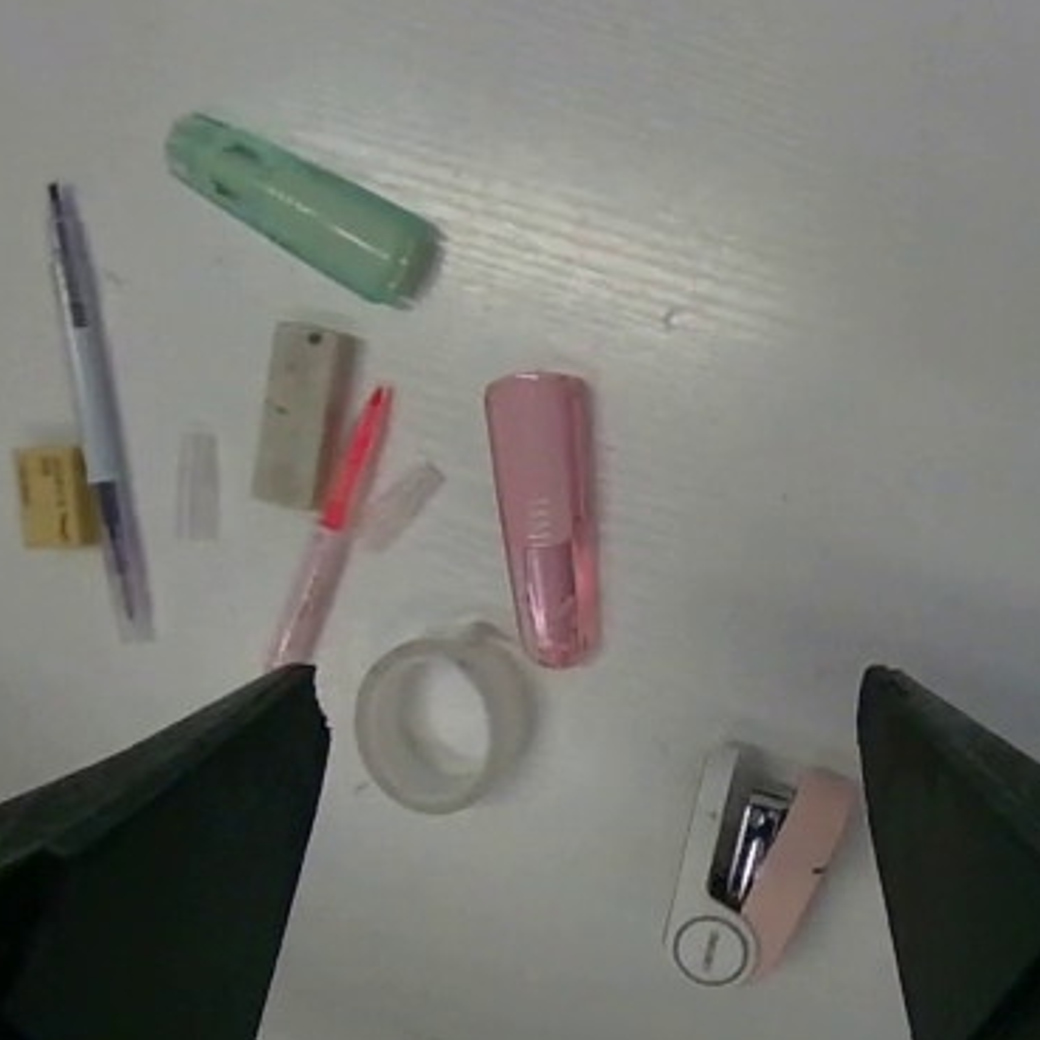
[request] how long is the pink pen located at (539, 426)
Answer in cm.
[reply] around 8.5 cm
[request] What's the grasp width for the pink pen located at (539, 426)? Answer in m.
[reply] around 0.026 m
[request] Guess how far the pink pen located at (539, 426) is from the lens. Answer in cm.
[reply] around 30.8 cm
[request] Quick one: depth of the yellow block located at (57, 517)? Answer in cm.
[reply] around 35.0 cm
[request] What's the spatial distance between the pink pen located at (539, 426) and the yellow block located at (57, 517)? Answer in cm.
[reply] around 16.4 cm
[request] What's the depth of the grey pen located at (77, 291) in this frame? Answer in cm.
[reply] around 34.4 cm
